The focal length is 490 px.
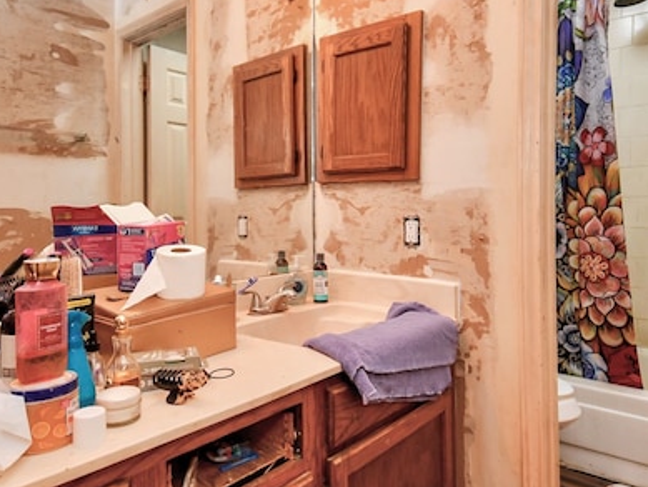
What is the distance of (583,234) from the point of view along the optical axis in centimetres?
222

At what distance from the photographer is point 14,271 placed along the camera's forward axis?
1.04 m

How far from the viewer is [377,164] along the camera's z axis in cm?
162

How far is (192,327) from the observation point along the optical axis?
111cm

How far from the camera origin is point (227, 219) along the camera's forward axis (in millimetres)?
1611

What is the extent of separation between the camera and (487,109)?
1.40 meters

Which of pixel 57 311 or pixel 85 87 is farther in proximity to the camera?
pixel 85 87

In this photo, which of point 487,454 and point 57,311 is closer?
point 57,311

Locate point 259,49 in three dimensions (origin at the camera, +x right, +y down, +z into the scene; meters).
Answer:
(-0.23, -0.68, 1.66)

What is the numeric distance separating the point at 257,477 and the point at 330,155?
111 centimetres

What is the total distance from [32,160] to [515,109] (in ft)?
4.05

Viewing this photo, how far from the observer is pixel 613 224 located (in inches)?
85.1

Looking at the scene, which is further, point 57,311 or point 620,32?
point 620,32

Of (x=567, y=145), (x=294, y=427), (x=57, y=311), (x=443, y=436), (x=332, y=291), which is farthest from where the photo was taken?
(x=567, y=145)

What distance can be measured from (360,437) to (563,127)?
1.78 m

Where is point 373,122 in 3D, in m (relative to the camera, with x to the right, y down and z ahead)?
(0.17, -0.41, 1.63)

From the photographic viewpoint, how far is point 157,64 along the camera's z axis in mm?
1356

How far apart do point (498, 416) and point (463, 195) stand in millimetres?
633

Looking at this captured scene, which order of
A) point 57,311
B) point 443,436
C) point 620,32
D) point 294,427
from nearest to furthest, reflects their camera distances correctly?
1. point 57,311
2. point 294,427
3. point 443,436
4. point 620,32

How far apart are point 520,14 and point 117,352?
1.30 meters

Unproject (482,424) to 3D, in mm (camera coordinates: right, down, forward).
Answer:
(457, 518, 1485)

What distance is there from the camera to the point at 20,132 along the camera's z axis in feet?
3.52

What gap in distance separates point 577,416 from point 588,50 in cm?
156
